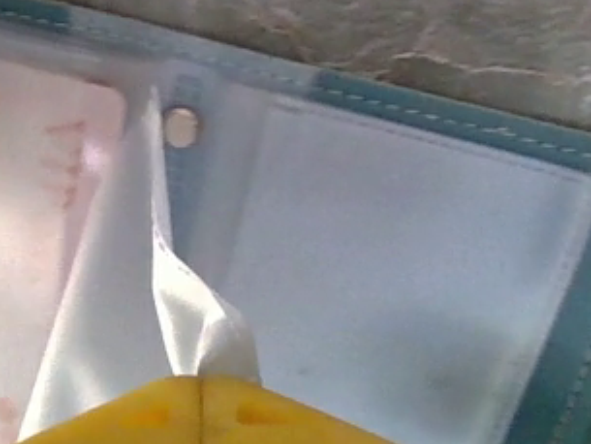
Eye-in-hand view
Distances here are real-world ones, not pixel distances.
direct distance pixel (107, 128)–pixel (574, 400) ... 92 mm
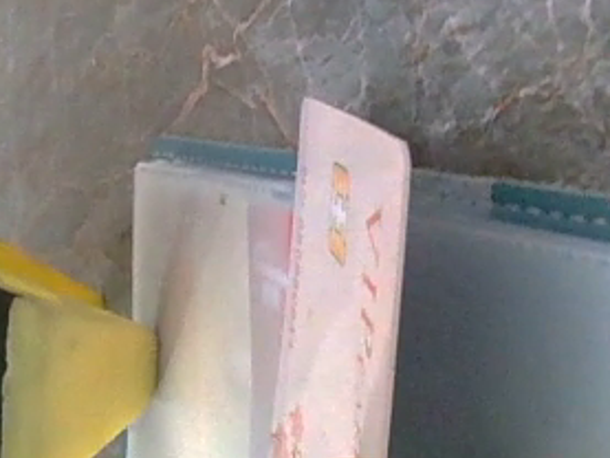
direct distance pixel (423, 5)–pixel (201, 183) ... 52 mm
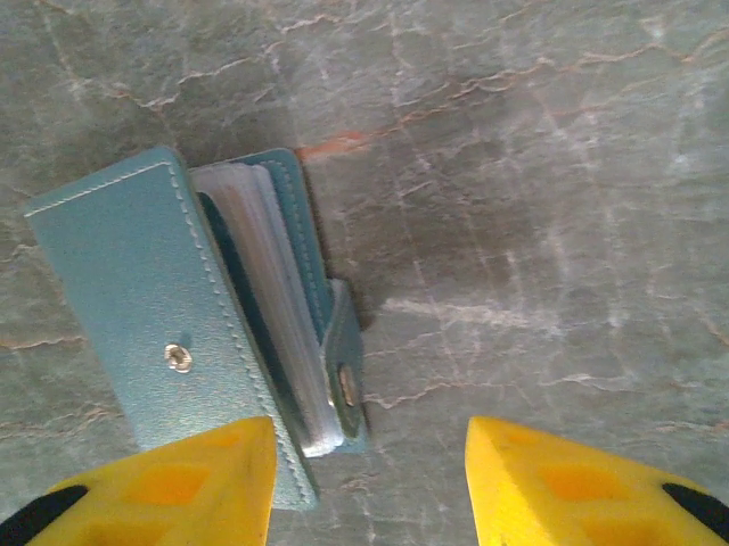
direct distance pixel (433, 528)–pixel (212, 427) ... 96 mm
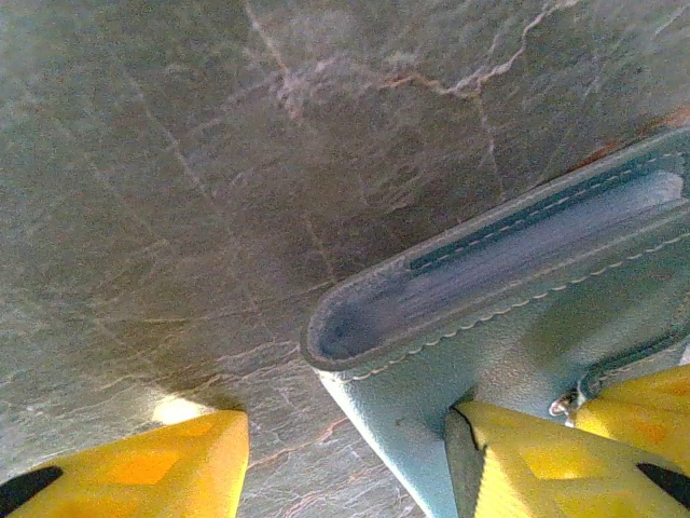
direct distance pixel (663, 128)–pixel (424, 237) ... 49 mm
